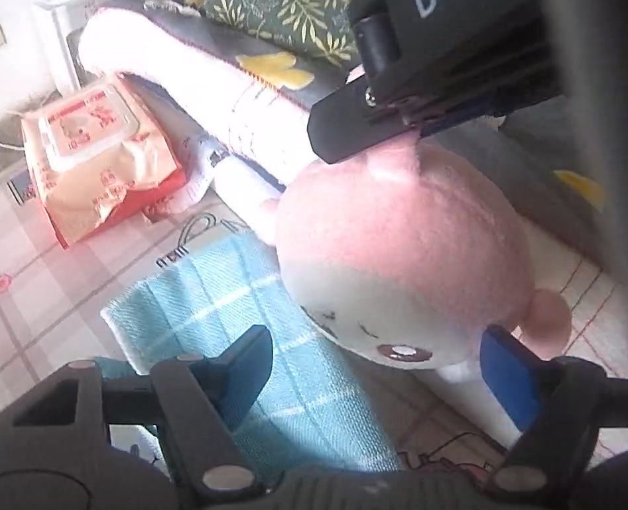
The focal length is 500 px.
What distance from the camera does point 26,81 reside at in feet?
4.873

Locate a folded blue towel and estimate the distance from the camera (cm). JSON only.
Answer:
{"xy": [218, 291], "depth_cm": 21.3}

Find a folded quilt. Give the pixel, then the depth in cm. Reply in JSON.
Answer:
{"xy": [212, 79], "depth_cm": 34.1}

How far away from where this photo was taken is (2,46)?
1.345 m

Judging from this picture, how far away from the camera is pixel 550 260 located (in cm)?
22.1

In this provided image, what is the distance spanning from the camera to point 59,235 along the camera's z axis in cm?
34.8

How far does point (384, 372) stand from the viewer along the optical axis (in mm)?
264

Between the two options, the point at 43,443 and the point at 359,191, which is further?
the point at 359,191

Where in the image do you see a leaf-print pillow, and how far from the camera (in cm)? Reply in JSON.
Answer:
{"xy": [290, 12], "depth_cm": 38.4}

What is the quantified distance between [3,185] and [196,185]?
0.765 feet

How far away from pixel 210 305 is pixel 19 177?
34.7cm

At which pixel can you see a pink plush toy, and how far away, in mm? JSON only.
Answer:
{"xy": [404, 252], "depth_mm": 143}

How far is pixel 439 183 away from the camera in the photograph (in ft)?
0.468

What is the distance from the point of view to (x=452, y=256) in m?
0.142

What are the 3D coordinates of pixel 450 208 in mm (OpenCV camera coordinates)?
(40, -14, 141)

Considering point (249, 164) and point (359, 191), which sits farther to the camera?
point (249, 164)

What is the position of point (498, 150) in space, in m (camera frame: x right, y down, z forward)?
(0.104, -0.059, 0.262)

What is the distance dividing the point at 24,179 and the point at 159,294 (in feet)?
1.043

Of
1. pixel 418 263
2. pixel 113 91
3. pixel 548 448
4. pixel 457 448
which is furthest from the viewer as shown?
pixel 113 91

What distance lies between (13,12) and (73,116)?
1.417 m

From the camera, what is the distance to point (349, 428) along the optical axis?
179mm
